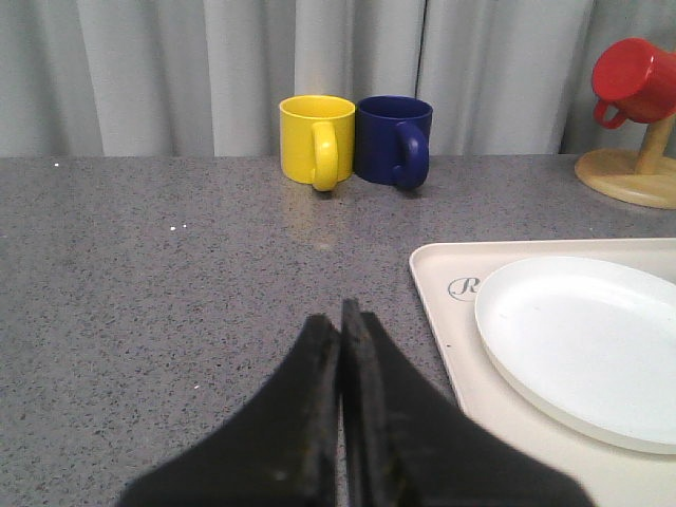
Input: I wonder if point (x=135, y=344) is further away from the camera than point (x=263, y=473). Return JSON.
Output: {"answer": true}
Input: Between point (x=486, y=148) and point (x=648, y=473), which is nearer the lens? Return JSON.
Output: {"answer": "point (x=648, y=473)"}
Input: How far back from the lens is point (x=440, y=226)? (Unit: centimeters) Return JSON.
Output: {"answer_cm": 52.3}
